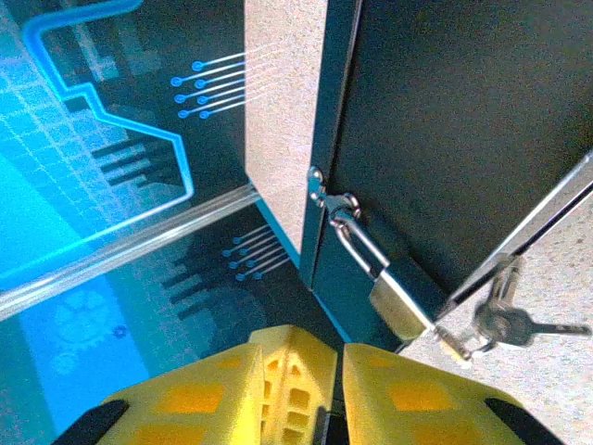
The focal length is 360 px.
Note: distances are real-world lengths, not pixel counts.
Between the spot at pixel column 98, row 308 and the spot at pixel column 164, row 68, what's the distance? Around 572 mm
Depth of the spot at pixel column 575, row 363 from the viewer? Around 308 mm
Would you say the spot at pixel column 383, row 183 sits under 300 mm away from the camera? Yes
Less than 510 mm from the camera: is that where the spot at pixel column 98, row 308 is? No
